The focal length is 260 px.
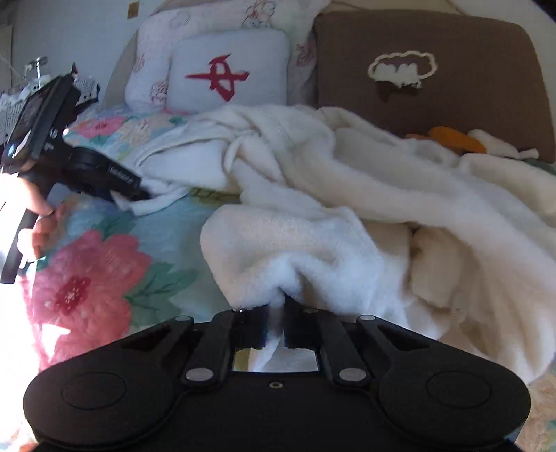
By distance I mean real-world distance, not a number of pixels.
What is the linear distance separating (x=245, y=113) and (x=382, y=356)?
308 millimetres

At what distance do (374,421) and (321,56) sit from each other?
26.97 inches

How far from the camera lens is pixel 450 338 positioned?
144mm

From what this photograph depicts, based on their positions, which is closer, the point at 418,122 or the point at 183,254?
the point at 183,254

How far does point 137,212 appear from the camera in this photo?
25.4cm

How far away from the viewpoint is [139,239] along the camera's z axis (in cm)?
23.2

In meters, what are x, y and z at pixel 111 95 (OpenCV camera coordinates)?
(-0.731, -0.644, 0.855)

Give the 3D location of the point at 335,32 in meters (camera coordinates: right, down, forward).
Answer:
(0.144, -0.499, 0.465)

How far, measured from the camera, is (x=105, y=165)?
0.193m

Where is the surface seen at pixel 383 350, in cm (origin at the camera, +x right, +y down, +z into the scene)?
(3.1, 3.2, 6.5)

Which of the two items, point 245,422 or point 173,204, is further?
point 173,204

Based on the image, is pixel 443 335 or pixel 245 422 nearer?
pixel 245 422

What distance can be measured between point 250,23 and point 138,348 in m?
0.771

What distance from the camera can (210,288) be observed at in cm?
19.4

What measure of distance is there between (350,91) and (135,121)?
20.91 inches

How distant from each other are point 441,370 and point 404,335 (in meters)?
0.023

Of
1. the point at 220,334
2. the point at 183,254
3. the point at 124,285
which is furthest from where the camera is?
the point at 183,254

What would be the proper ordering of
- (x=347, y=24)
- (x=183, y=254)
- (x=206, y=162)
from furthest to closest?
(x=347, y=24) > (x=206, y=162) > (x=183, y=254)

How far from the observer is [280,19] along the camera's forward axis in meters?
0.495

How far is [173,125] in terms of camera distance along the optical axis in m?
0.521

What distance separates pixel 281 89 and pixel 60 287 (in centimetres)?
60.2

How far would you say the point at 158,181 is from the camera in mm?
272

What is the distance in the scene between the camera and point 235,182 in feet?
0.862
